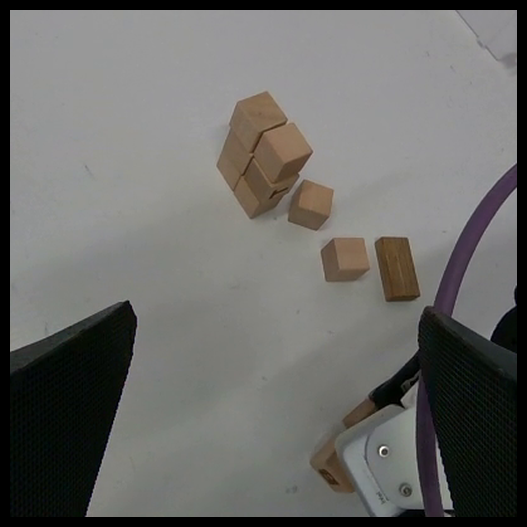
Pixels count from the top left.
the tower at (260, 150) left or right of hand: left
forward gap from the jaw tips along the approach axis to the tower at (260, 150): 0.223 meters
